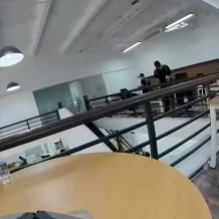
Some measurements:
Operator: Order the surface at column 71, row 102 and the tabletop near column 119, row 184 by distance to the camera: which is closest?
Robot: the tabletop near column 119, row 184
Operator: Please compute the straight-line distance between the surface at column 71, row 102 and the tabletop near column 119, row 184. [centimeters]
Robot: 635.0 cm
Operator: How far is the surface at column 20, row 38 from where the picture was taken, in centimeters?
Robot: 426.2 cm
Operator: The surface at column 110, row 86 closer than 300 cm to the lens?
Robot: no
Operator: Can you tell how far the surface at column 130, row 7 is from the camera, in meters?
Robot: 4.820 m
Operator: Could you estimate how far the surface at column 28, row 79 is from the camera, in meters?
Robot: 5.594 m
